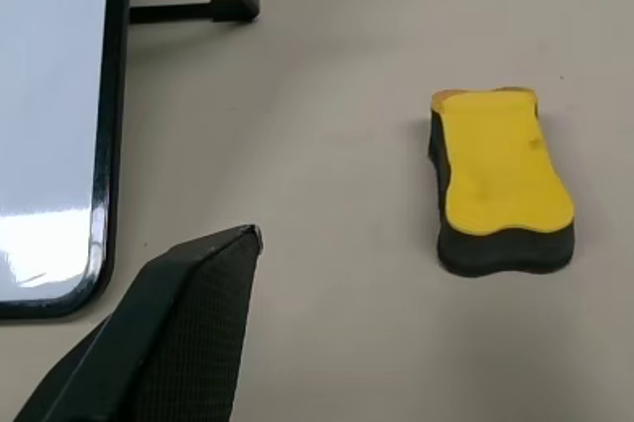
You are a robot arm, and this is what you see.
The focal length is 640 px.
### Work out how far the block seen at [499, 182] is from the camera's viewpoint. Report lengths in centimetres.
I'd estimate 18.1 cm.

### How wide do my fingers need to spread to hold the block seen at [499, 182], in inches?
Just about 1.4 in.

